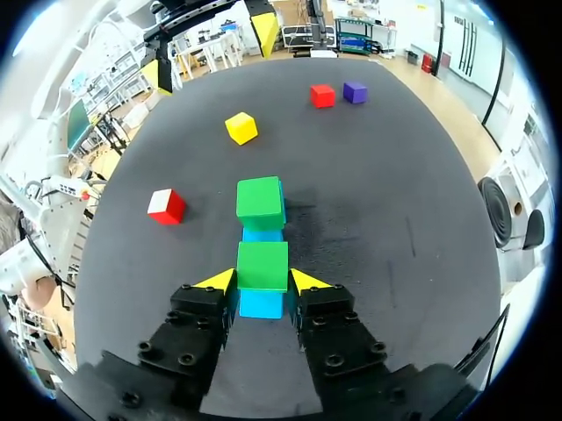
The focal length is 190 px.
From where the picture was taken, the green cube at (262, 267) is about 9.9 centimetres away.
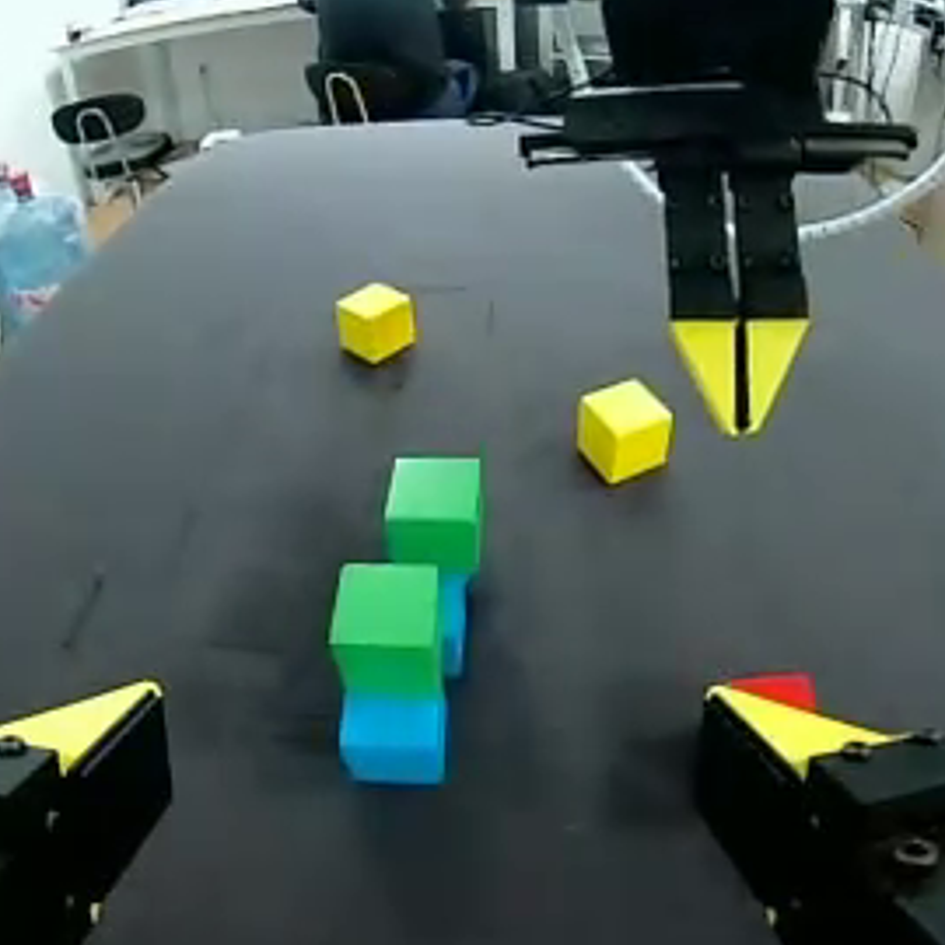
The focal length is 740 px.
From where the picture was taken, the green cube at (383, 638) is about 20.6 centimetres away.
